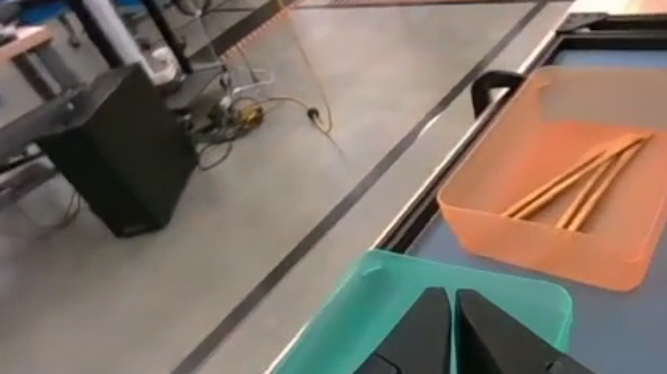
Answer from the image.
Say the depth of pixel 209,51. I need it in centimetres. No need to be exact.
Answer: 389 centimetres or so.
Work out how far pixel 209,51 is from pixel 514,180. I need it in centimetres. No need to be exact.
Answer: Close to 364 centimetres.
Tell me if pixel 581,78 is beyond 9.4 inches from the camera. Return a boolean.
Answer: true
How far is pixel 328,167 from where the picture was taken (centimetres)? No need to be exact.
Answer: About 236 centimetres from the camera.
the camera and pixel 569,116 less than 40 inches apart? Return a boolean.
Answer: true
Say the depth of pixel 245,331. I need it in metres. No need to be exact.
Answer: 1.73 metres or so.
